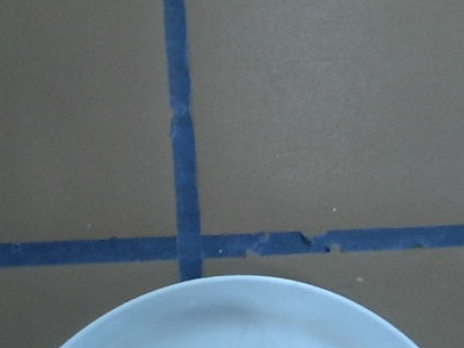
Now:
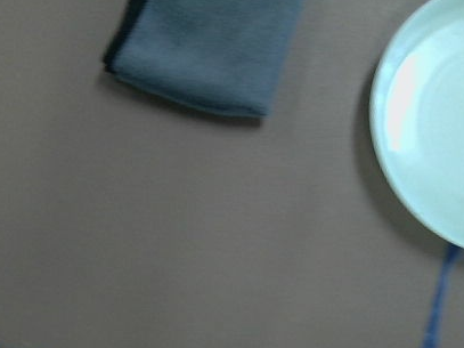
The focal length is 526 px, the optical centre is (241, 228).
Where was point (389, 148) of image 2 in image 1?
out of view
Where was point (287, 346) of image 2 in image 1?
out of view
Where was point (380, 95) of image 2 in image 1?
out of view
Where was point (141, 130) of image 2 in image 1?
out of view
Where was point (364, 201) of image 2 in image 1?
out of view
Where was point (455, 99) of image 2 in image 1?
out of view
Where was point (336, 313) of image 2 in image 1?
out of view
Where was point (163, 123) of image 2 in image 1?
out of view
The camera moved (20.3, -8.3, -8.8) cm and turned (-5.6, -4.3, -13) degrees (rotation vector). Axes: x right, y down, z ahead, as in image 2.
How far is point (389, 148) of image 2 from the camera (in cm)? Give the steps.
Match in image 1: out of view, so can't triangulate
Estimated depth ≈ 34.4 cm
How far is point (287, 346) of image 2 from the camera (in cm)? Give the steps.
Match in image 1: out of view, so can't triangulate
Estimated depth ≈ 32.1 cm
